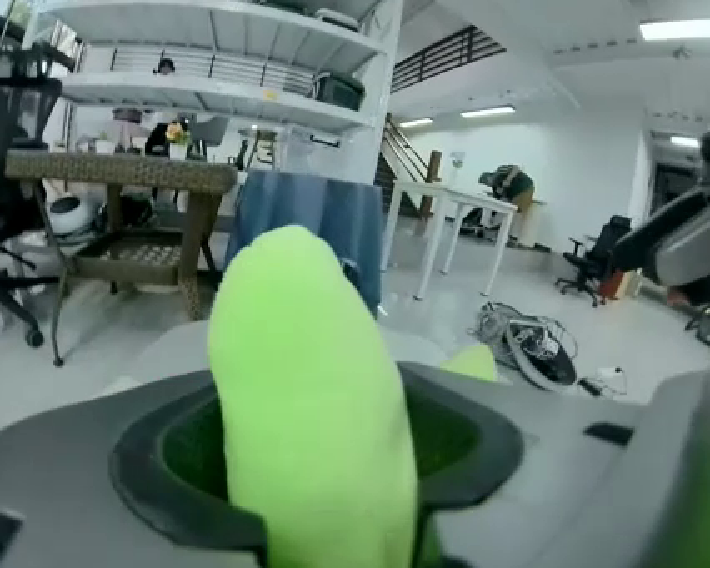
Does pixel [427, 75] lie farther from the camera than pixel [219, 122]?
yes
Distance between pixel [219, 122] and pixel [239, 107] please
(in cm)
40
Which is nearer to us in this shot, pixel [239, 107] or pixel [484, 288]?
pixel [239, 107]
